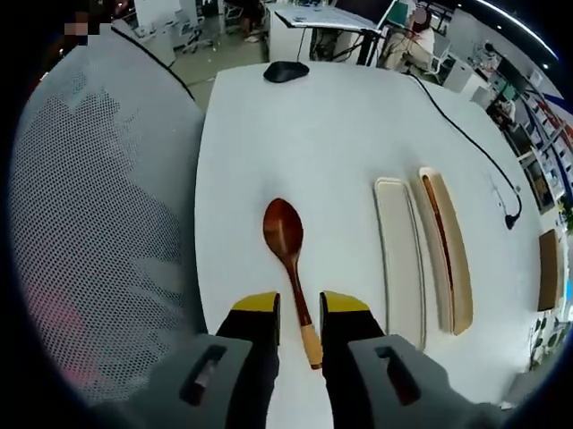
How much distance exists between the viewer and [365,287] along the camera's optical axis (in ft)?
0.590

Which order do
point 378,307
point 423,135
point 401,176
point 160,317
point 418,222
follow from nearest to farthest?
point 160,317 → point 378,307 → point 418,222 → point 401,176 → point 423,135

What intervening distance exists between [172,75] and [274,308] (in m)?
0.344

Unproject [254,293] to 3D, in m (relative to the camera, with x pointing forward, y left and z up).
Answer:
(0.173, 0.042, -0.086)

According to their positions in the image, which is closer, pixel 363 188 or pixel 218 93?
pixel 363 188

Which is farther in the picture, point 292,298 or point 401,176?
point 401,176

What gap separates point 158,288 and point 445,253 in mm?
342

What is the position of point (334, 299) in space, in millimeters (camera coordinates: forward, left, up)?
(93, -20, -50)

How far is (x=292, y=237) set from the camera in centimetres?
18.8

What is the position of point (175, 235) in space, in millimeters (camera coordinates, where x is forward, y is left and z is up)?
(190, 143, -33)

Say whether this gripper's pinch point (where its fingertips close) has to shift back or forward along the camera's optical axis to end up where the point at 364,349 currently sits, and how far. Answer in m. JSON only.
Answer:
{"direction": "back", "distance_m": 0.076}

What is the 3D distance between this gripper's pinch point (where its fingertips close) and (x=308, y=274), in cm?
5.8

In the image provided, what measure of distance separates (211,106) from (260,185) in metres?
0.206

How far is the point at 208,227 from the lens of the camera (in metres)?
0.197

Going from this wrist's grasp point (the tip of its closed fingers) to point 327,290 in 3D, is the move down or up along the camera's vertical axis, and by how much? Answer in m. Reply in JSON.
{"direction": "down", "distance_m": 0.028}

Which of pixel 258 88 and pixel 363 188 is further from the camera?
pixel 258 88

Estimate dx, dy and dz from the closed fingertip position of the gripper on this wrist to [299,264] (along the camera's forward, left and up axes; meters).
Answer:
(0.060, 0.008, -0.002)

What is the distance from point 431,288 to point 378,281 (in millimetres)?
84

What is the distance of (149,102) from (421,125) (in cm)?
47.3

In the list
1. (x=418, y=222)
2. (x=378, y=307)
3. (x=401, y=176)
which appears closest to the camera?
(x=378, y=307)

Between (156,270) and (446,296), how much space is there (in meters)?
0.332

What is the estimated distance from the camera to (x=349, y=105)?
0.304 m

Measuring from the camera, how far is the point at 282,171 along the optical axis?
23.3 centimetres

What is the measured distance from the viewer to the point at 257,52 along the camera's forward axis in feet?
6.640

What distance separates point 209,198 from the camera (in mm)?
212

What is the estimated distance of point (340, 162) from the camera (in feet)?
0.804

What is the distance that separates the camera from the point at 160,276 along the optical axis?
0.149 metres
